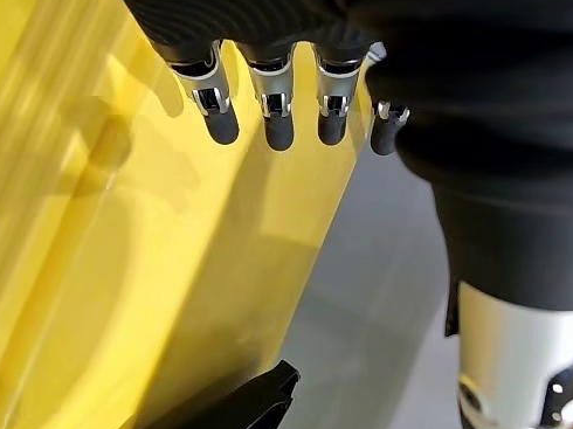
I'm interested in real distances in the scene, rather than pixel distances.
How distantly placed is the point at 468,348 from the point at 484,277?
17mm

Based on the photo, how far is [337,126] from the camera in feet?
0.61

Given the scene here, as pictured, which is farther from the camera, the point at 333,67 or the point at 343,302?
the point at 343,302

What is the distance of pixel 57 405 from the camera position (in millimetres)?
188

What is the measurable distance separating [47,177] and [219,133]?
72mm

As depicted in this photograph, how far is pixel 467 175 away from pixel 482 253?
0.01 metres

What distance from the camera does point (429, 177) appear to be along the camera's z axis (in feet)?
0.19

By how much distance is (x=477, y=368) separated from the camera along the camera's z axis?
6.6 centimetres

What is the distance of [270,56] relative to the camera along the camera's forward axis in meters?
0.14

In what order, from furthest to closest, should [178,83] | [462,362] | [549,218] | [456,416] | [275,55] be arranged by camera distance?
1. [456,416]
2. [178,83]
3. [275,55]
4. [462,362]
5. [549,218]

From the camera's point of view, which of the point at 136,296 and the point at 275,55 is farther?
the point at 136,296

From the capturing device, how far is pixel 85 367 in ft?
0.64

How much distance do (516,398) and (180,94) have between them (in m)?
0.18

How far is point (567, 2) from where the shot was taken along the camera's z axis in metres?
0.04

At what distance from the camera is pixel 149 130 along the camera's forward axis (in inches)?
6.99

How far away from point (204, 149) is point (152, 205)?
0.154ft

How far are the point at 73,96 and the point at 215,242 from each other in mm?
146

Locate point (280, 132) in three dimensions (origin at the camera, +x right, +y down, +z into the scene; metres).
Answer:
(-0.003, -0.041, 0.184)

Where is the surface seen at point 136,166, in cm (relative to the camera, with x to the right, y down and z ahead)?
(-7.1, -2.3, 17.7)

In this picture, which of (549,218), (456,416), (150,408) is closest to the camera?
(549,218)

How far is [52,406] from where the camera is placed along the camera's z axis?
18.4 centimetres

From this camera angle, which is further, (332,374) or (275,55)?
(332,374)

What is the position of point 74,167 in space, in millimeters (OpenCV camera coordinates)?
(-88, -19, 156)
